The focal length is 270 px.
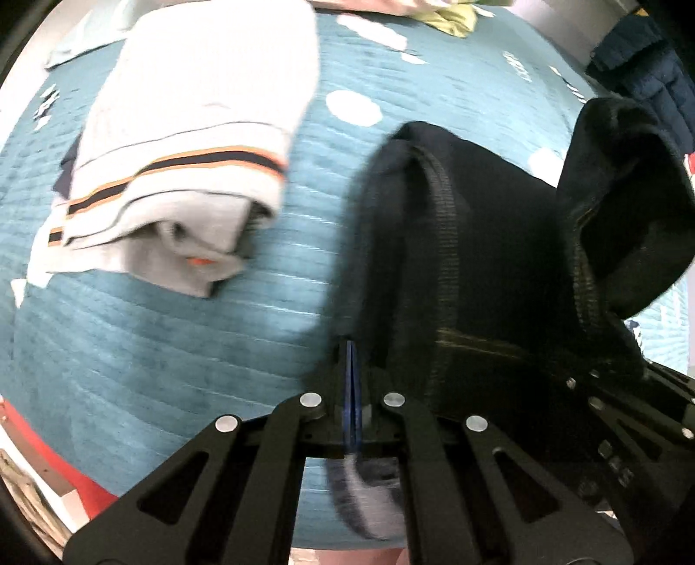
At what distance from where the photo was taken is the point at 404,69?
0.607 ft

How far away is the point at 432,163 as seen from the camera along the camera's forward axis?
0.14 metres

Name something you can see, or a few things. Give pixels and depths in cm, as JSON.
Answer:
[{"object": "dark jeans", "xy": [478, 244], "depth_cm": 13.3}, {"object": "teal quilt", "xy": [152, 348], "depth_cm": 11.1}]

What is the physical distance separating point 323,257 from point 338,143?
0.07 meters

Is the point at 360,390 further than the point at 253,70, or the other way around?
the point at 253,70

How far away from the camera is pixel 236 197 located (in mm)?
99

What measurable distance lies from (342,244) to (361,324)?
44 mm

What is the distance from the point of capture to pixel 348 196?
0.14 meters

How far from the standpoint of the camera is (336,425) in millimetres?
71

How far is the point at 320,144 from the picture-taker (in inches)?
5.82

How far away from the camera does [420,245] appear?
0.13 metres

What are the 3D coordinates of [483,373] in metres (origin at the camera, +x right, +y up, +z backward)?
(0.079, -0.053, -0.134)

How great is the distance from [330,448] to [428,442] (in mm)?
27

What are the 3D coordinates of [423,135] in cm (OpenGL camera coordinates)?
(4.8, 9.3, -14.6)

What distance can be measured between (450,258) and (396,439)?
9.3 centimetres

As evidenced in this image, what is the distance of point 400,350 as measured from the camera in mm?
129

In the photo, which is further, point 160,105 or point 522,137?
point 522,137

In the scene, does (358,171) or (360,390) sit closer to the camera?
(360,390)
